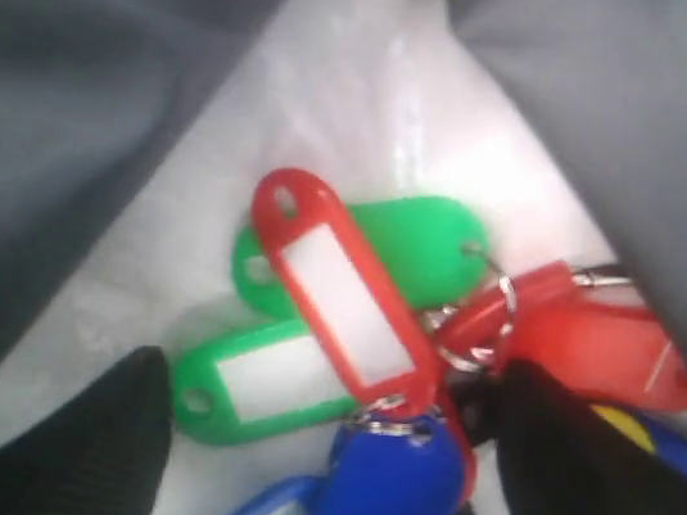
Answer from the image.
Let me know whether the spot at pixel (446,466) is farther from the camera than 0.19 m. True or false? False.
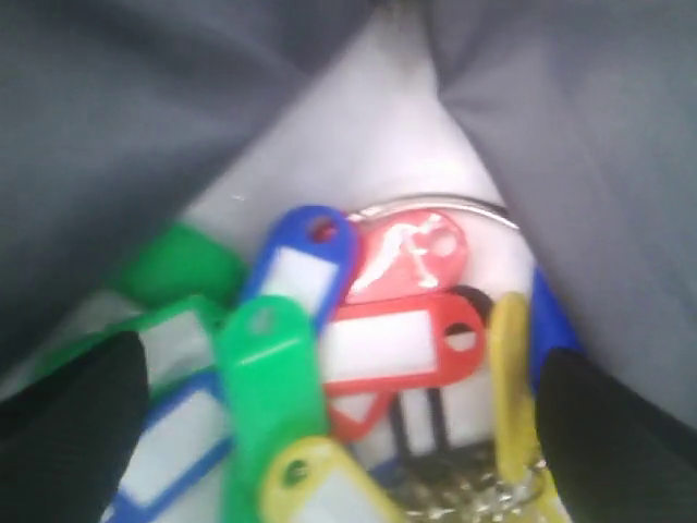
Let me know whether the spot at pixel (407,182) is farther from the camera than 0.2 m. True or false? False.
